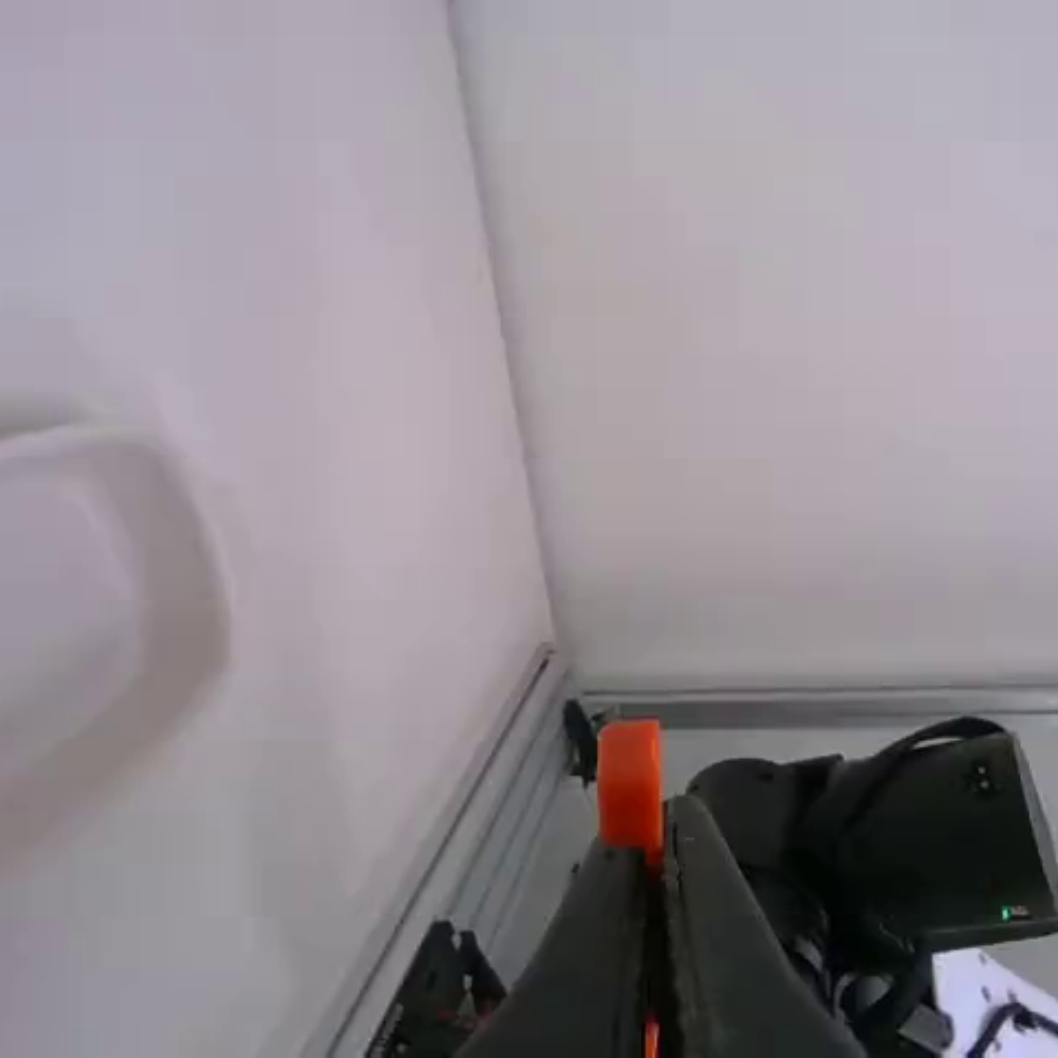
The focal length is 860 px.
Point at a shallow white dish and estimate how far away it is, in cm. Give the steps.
Pixel: (76, 600)
Edges: (77, 426), (77, 794)
Size in the image = 794 - 426 = 368 px
True size ~ 14.8 cm
Depth = focal length * true size / size in the image = 860 * 14.8 / 368 = 34.6 cm
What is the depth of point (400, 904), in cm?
63.2
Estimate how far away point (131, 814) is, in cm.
40.2
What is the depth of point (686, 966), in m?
0.06
